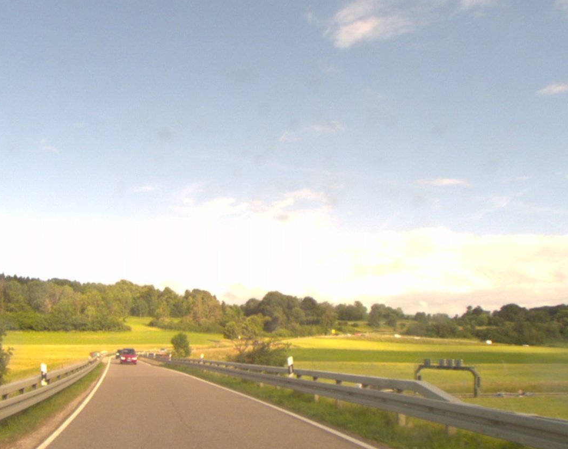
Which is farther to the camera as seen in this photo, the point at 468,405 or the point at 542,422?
the point at 468,405

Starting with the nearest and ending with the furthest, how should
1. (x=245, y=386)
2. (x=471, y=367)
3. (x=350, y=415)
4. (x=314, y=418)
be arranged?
(x=350, y=415) → (x=314, y=418) → (x=245, y=386) → (x=471, y=367)

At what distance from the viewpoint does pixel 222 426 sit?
9646 millimetres

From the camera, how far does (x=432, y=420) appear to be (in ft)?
21.7

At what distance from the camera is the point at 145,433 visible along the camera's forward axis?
28.2 feet

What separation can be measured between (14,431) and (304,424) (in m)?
6.05

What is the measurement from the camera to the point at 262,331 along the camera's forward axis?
172 feet

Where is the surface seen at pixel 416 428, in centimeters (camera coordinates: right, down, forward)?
(185, 285, 702)

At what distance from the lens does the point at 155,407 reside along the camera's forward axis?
1242 cm

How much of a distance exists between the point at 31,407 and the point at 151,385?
11.8 m

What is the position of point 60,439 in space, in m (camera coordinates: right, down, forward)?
(-4.11, 3.82, 7.88)

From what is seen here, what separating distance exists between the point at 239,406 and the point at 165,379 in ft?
37.6

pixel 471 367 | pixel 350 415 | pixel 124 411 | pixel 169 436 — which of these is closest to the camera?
pixel 169 436

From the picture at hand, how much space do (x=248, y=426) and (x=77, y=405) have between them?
6.58 metres

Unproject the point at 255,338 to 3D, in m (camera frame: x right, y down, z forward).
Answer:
(-3.10, 11.56, 51.16)

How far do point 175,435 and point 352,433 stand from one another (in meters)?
3.29

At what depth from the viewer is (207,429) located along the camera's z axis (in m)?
9.27

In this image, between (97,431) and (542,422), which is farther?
(542,422)

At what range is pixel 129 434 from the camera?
8.54 meters

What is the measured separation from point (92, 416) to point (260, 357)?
130 feet

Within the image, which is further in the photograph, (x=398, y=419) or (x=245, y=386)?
(x=245, y=386)

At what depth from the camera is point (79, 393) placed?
1551 cm

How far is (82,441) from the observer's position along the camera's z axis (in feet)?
25.4
